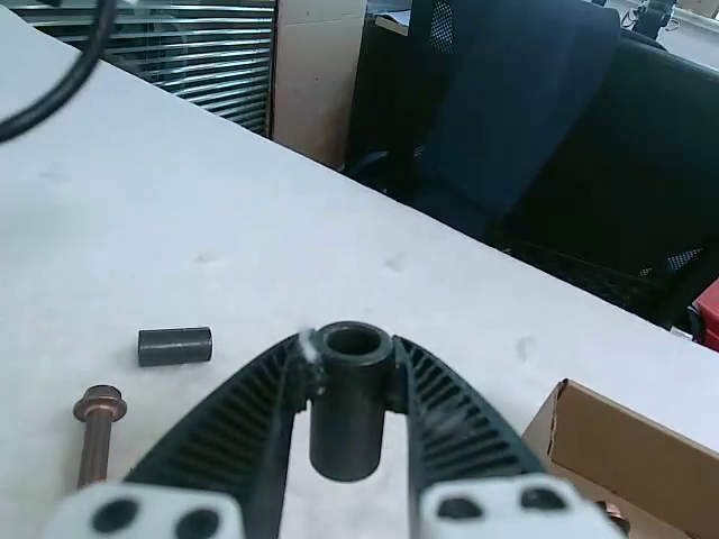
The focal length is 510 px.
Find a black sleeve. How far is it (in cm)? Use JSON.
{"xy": [349, 398], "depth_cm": 12.3}
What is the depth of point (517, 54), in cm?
56.8
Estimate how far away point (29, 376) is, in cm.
25.9
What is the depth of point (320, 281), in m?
0.39
